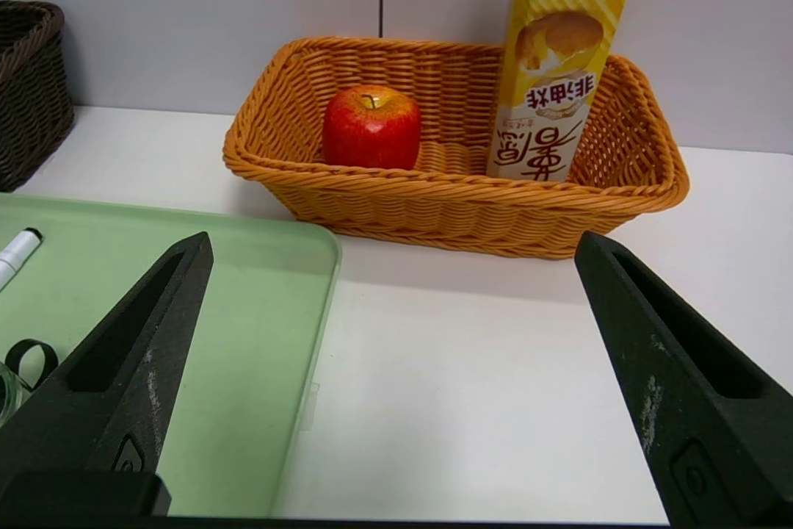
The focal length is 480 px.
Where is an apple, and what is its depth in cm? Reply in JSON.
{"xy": [371, 129], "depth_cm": 35.2}
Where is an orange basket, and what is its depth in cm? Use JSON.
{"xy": [437, 204], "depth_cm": 32.3}
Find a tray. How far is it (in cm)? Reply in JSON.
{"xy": [277, 258], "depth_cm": 38.0}
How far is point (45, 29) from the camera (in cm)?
41.9
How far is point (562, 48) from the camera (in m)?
0.287
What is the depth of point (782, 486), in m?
0.062
